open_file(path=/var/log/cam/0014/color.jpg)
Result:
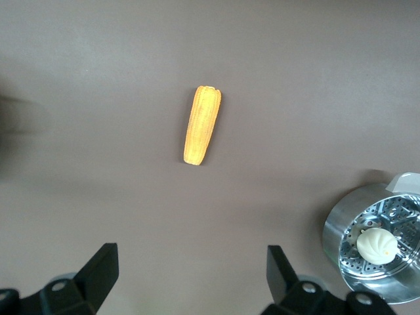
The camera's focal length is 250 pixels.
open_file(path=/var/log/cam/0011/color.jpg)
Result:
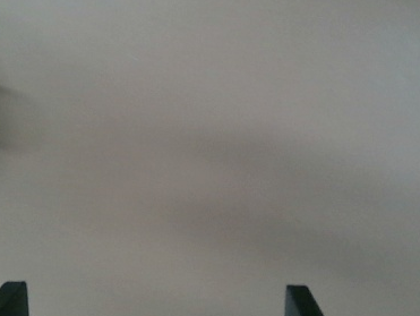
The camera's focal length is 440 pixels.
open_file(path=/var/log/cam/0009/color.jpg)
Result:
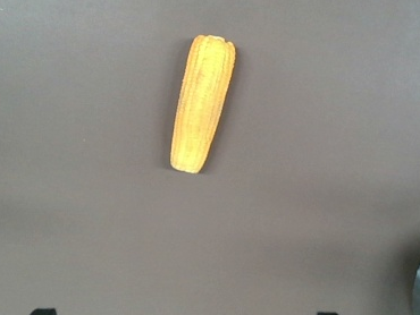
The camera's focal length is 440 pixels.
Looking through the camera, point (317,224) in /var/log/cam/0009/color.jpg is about 55.0 centimetres away.
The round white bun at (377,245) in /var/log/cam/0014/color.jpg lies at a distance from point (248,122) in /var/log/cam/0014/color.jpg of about 37.9 centimetres.
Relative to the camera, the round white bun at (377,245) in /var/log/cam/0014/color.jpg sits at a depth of 53.5 centimetres.
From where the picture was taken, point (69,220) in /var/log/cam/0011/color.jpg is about 51.7 centimetres away.
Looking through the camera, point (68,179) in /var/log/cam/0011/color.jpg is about 50.3 centimetres away.
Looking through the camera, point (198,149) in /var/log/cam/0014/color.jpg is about 49.5 centimetres away.
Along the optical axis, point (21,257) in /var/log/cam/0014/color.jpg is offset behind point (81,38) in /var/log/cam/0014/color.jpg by 9.7 centimetres.
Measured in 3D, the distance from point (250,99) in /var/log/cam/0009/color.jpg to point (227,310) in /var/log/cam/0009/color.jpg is 27.9 centimetres.
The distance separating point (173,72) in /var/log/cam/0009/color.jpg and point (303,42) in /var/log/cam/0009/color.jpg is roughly 15.5 centimetres.
